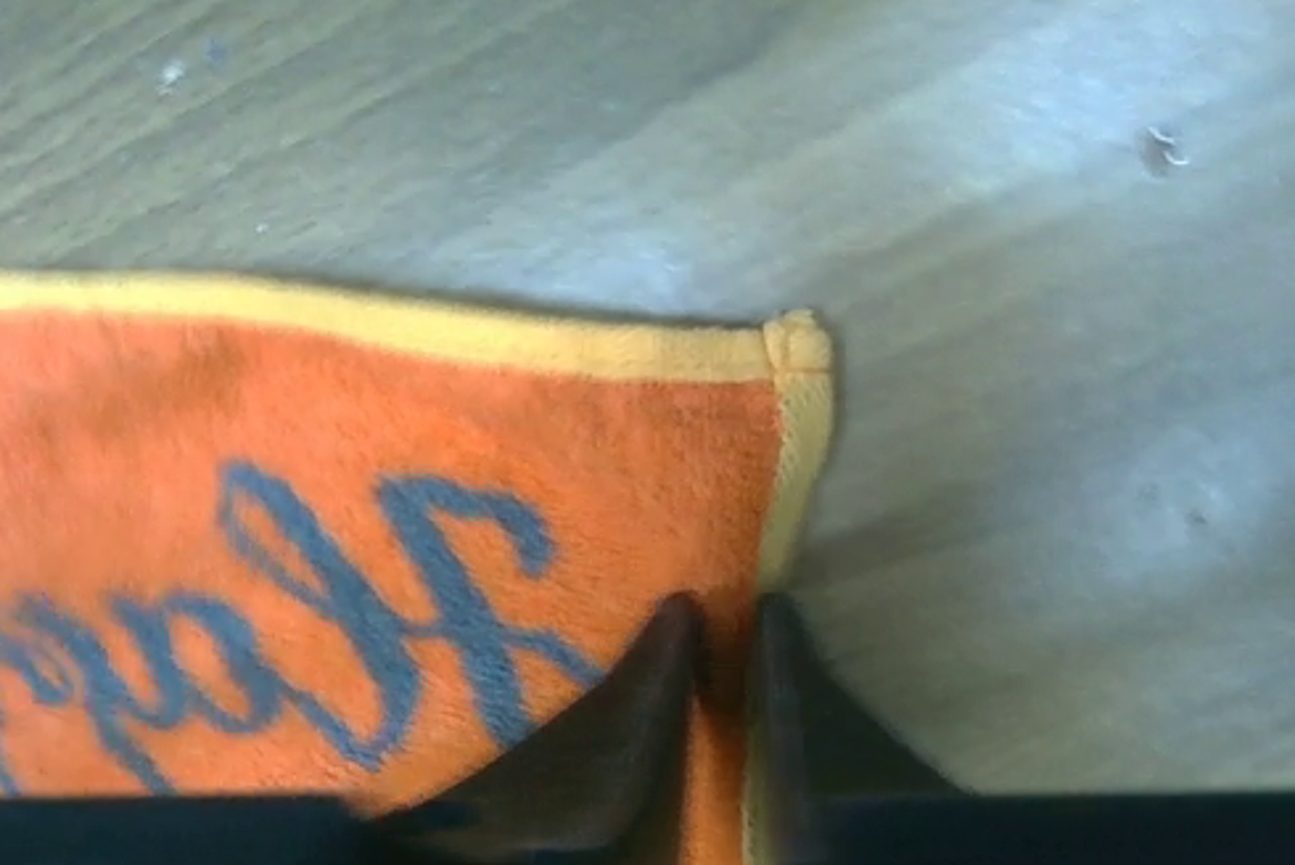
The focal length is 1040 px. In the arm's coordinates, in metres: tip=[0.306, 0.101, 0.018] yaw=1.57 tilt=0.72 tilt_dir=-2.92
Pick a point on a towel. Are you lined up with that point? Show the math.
Towel: pixel (265, 538)
Spot straight below the gripper: (730, 615)
Offset right in the image: about -0.073 m
Offset up in the image: about 0.010 m
Image right, in the arm's axes = (cos(yaw), sin(yaw)) = (cos(1.57), sin(1.57)) = (0.001, 1.000)
Image up, in the arm's axes = (-sin(yaw), cos(yaw)) = (-1.000, 0.001)
Move = offset right * image right + offset up * image up = -0.073 * (0.001, 1.000) + 0.010 * (-1.000, 0.001) = (-0.010, -0.073) m
New position = tip + move = (0.306, 0.101) + (-0.010, -0.073) = (0.296, 0.028) m
Length of the move = sqrt((-0.010)^2 + (-0.073)^2) = 0.074 m
Lined up (within 0.02 m)? 0.074 >= 0.02, so no
